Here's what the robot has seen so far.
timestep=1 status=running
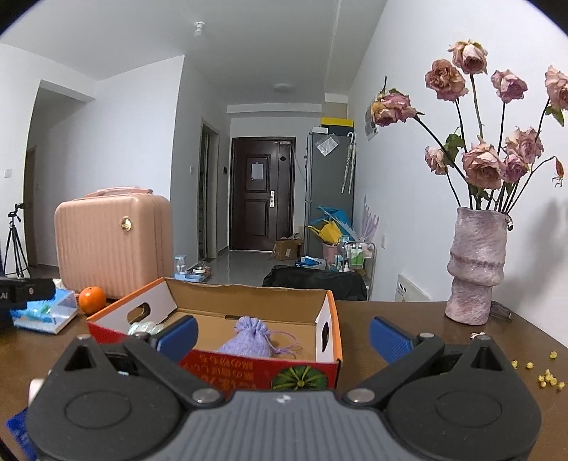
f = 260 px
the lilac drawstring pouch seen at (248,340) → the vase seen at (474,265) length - 44.1 cm
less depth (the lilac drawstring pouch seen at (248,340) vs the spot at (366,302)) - The lilac drawstring pouch seen at (248,340)
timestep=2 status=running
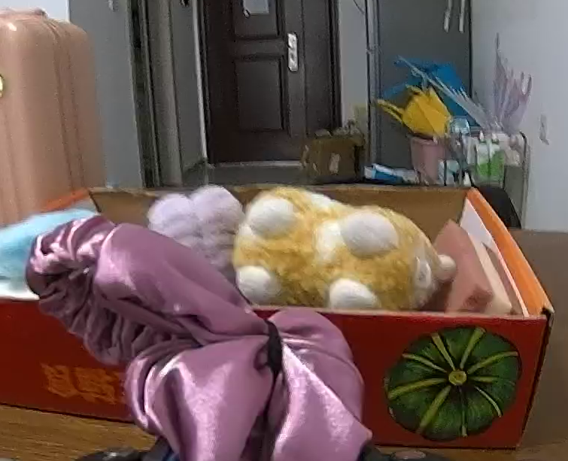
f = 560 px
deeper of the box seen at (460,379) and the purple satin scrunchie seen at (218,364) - The box
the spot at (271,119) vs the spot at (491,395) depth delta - 456.0 cm
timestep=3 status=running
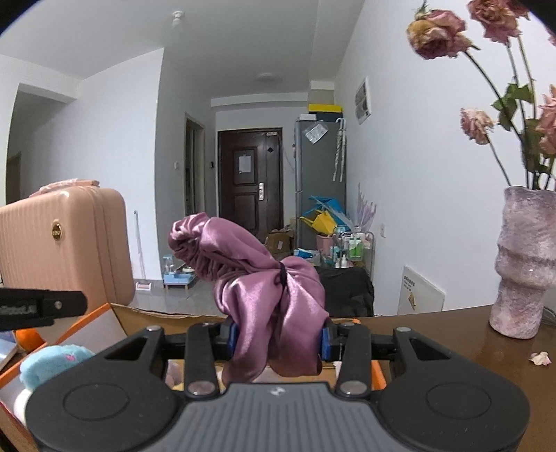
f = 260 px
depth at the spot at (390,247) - 149.7 cm
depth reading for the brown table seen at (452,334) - 33.0 cm
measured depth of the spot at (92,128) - 221.3 cm
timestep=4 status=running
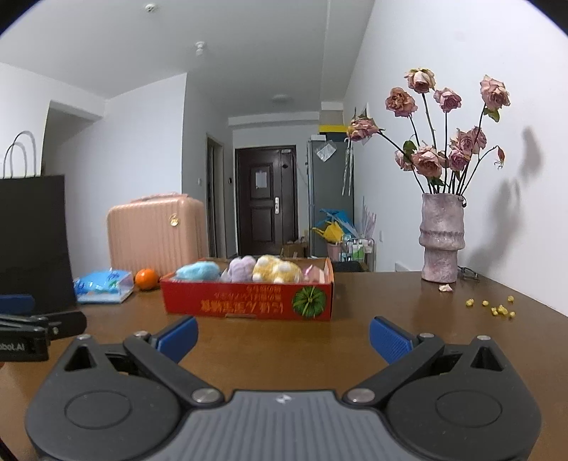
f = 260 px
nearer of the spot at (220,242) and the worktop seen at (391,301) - The worktop seen at (391,301)
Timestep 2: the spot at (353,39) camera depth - 451.3 cm
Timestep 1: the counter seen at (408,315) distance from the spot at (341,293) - 70.2 cm
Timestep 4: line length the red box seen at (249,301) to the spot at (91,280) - 41.6 cm
